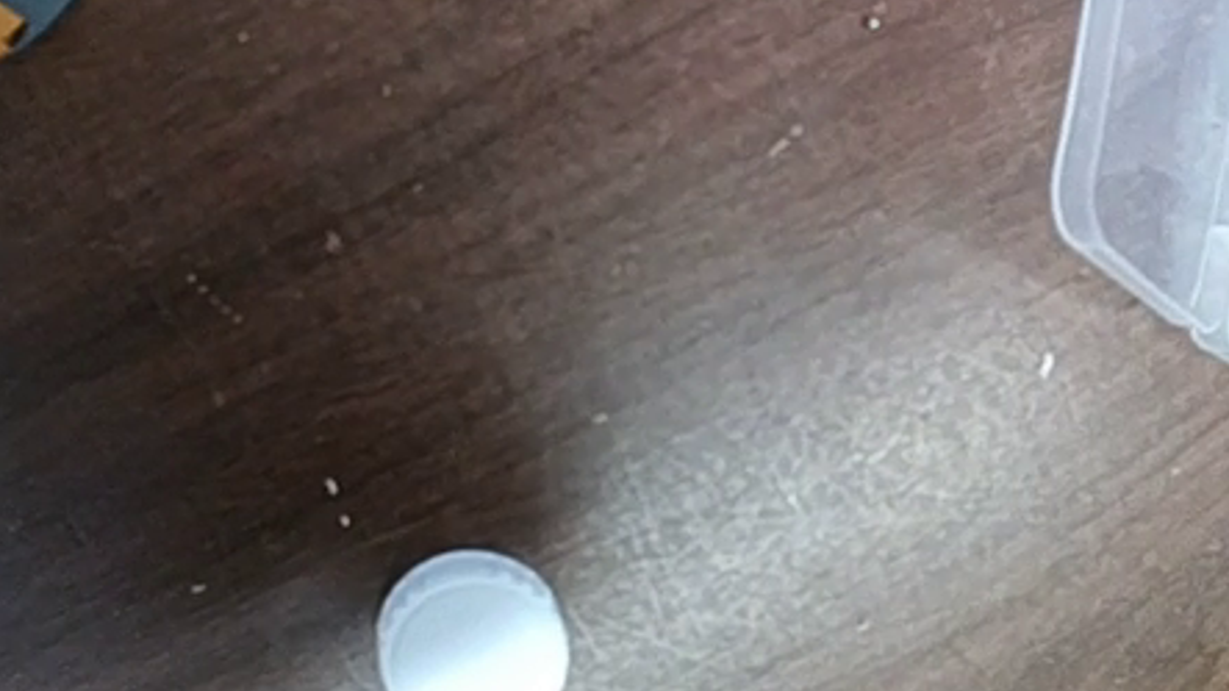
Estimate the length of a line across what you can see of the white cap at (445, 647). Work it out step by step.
Physical size ≈ 2.9 cm
Endpoints: (378, 647), (567, 647)
Apparent size = 567 − 378 = 189 px
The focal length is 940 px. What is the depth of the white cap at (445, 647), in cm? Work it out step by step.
Depth = focal length × physical size / apparent size = 940 × 2.9 / 189 = 14.4 cm
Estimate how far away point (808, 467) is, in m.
0.156
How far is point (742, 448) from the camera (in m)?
0.154
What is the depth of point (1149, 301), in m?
0.160
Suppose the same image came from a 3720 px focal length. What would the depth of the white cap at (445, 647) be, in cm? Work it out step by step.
Depth = focal length × physical size / apparent size = 3720 × 2.9 / 189 = 57.1 cm
